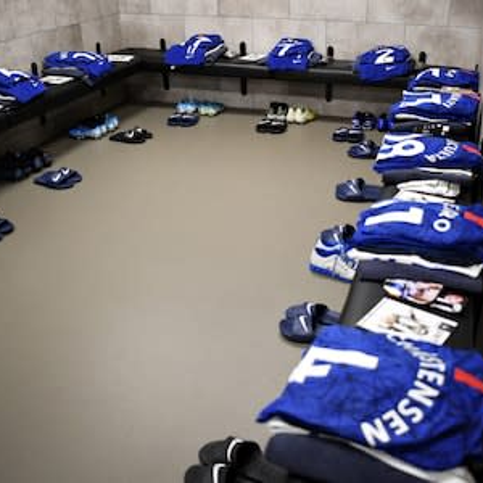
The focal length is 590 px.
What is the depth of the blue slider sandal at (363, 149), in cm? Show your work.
Edges: (347, 150), (378, 150)
Actual size ≈ 25.6 cm
Size in pixels = 378 - 347 = 31 px
Distance from the camera = focal length × actual size / size in pixels = 590 × 25.6 / 31 = 487.2 cm
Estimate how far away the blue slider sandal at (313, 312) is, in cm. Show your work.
Edges: (287, 308), (339, 318)
Actual size ≈ 25.2 cm
Size in pixels = √((339 - 287)² + (318 - 308)²) = 53 px
Distance from the camera = focal length × actual size / size in pixels = 590 × 25.2 / 53 = 280.5 cm
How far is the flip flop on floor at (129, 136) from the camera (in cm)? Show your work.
Edges: (109, 136), (151, 136)
Actual size ≈ 37.5 cm
Size in pixels = 151 - 109 = 42 px
Distance from the camera = focal length × actual size / size in pixels = 590 × 37.5 / 42 = 526.8 cm
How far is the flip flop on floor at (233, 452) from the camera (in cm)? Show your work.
Edges: (198, 450), (260, 450)
Actual size ≈ 20.8 cm
Size in pixels = 260 - 198 = 62 px
Distance from the camera = focal length × actual size / size in pixels = 590 × 20.8 / 62 = 197.9 cm
